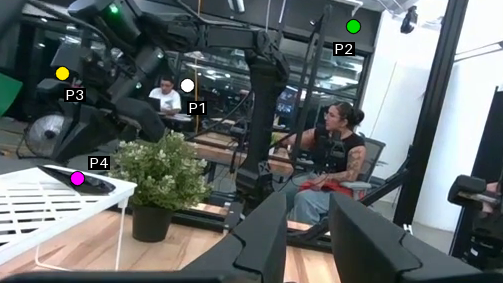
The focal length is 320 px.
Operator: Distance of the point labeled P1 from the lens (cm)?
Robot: 391.5 cm
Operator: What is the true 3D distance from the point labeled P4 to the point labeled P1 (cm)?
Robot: 357.5 cm
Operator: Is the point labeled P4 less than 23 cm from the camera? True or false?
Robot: false
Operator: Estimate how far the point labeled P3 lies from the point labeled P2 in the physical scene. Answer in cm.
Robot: 420.1 cm
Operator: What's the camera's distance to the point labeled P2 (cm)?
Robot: 407.2 cm
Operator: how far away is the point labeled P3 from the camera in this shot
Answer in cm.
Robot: 41.3 cm
